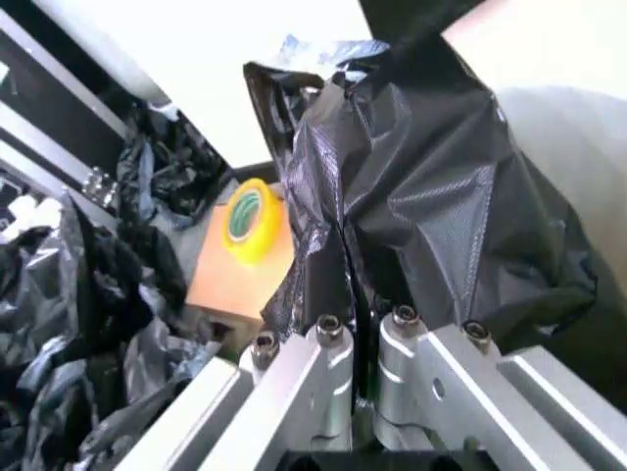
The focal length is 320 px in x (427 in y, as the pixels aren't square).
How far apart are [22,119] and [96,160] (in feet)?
0.564

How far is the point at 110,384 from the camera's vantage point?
64.0cm

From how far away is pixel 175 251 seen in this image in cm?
86.7

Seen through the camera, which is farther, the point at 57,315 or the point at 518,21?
the point at 57,315

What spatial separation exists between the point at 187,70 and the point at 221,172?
0.291 m

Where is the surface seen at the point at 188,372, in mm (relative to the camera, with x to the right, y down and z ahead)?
(-197, 161, 503)

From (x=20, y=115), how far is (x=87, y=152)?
0.498ft

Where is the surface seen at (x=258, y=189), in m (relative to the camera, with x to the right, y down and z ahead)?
(-0.104, -0.067, 0.612)

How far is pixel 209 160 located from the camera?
34.21 inches

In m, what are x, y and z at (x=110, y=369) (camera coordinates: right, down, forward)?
(-0.419, 0.206, 0.651)

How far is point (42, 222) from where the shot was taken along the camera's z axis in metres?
0.787

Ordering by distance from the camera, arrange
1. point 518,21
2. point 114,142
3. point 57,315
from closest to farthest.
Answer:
point 518,21
point 57,315
point 114,142

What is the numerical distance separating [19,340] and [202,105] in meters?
0.555

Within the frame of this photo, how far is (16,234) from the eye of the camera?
777mm

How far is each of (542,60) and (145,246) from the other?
88.4 centimetres

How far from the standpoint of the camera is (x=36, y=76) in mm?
797

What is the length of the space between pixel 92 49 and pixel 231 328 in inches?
28.64

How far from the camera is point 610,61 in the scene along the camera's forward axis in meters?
0.359

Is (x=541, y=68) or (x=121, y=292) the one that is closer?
(x=541, y=68)

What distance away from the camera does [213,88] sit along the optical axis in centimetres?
58.5

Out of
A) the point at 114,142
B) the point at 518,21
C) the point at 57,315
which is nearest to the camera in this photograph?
the point at 518,21

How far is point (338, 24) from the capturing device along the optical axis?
0.423 m

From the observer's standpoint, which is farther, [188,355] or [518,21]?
[188,355]
